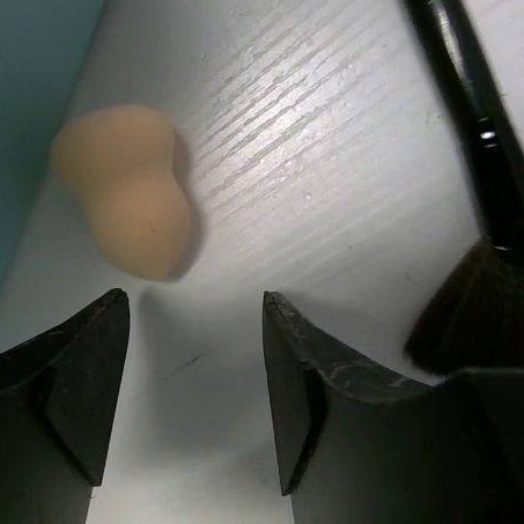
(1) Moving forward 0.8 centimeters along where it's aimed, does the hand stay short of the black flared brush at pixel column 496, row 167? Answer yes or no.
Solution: Yes.
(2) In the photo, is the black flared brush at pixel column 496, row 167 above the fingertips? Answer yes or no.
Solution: Yes.
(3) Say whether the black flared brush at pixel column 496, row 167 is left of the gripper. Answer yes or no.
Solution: No.
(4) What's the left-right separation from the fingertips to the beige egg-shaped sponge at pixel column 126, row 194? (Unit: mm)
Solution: Best guess: 20 millimeters left.
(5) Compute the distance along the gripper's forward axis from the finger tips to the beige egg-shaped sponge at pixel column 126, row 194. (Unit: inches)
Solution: It's 0.7 inches.
